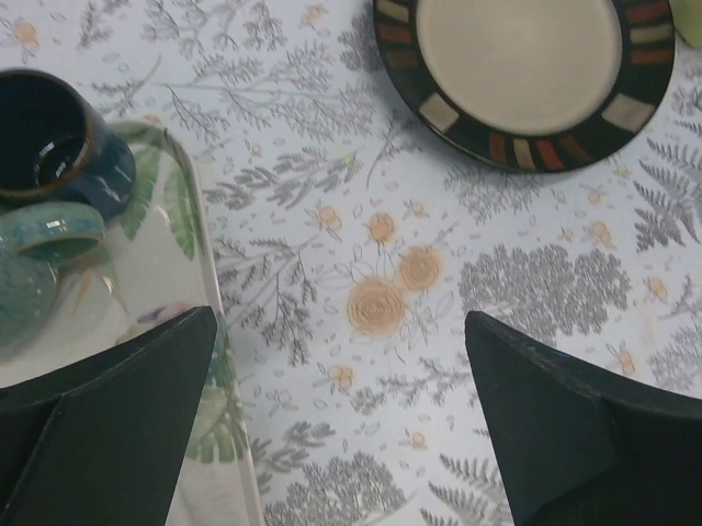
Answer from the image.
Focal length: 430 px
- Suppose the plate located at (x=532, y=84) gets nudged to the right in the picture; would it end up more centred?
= no
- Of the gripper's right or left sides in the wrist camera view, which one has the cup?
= left
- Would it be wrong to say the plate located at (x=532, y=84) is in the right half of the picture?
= no
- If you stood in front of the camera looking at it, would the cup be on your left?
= no
